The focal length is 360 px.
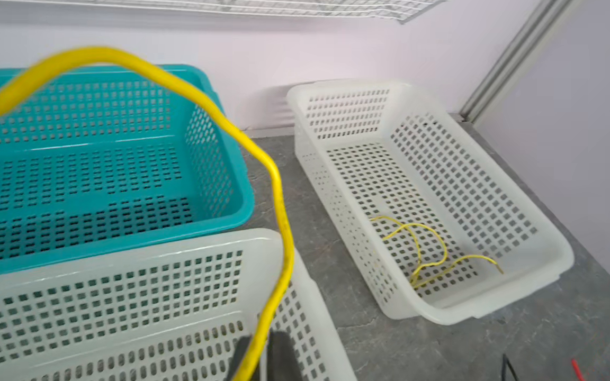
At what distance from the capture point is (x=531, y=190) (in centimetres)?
73.8

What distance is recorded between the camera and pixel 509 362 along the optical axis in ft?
1.641

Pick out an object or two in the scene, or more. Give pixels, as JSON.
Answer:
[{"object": "loose yellow cable", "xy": [427, 247]}]

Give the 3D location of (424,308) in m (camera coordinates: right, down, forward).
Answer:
(0.111, 0.104, 0.376)

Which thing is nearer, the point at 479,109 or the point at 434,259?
the point at 434,259

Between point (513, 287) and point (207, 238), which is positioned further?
point (513, 287)

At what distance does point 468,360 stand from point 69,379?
0.444 metres

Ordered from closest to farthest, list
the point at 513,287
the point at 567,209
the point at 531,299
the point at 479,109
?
1. the point at 513,287
2. the point at 531,299
3. the point at 567,209
4. the point at 479,109

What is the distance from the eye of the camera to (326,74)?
0.615m

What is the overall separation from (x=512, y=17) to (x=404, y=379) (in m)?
0.628

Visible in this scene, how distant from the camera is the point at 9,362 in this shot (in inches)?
11.97

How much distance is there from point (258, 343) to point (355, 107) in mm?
563

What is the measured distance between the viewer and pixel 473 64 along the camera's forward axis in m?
0.763

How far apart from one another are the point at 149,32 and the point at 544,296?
65.3cm

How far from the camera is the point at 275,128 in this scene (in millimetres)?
649

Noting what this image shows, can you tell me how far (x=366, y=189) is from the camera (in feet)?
1.941

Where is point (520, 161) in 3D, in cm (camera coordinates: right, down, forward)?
(43.3, -6.3, 80.4)

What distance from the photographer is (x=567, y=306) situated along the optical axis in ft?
1.930
